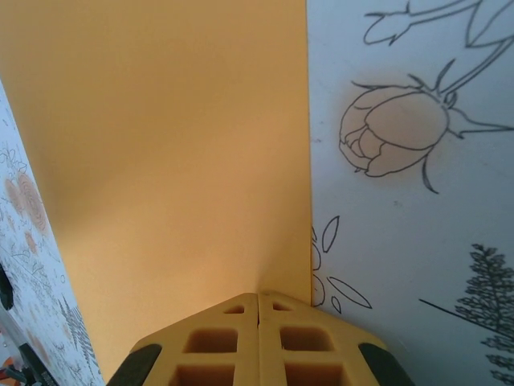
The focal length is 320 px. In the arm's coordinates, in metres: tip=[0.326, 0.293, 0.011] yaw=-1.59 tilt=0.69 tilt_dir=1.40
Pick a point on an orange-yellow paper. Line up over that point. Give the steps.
Orange-yellow paper: pixel (161, 114)
Spot straight below the gripper: (259, 308)
Error right in the picture ≈ -0.030 m
Error up in the picture ≈ 0.054 m
Picture right, in the arm's axes = (cos(yaw), sin(yaw)) = (cos(-1.59), sin(-1.59)) = (-0.019, -1.000)
Picture up, in the arm's axes = (-sin(yaw), cos(yaw)) = (1.000, -0.019)
Move = error right × picture right + error up × picture up = -0.030 × (-0.019, -1.000) + 0.054 × (1.000, -0.019) = (0.055, 0.029) m
Target = tip + move = (0.326, 0.293) + (0.055, 0.029) = (0.381, 0.322) m
Distance to move = √(0.055² + 0.029²) = 0.062 m
Lined up to begin with (within 0.02 m)? 0.062 ≥ 0.02, so no
